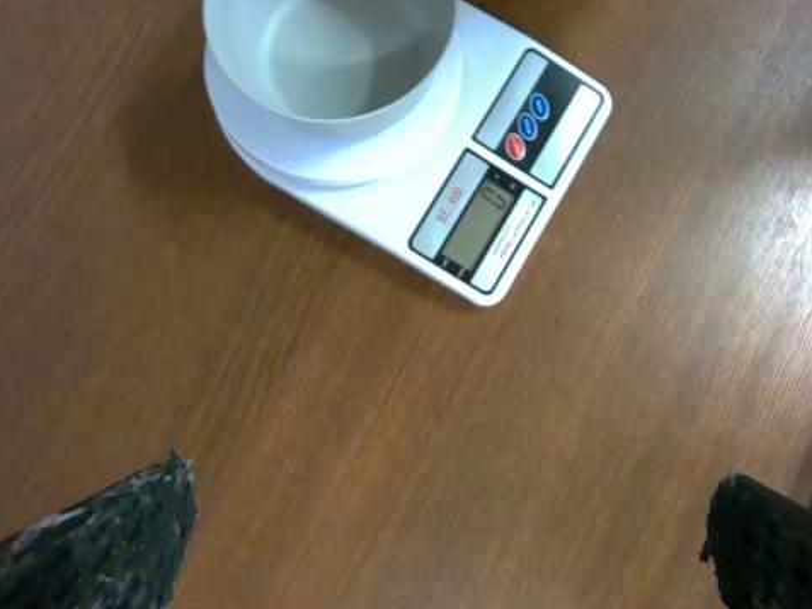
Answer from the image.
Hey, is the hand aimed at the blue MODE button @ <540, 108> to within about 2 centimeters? no
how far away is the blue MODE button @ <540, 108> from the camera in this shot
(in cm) approx. 32.6 centimeters
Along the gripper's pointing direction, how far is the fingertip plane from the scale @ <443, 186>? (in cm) approx. 24.2 centimeters
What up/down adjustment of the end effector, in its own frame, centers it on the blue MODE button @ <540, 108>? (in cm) up: 3.3 centimeters
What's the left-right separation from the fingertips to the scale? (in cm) left: 1.0 centimeters
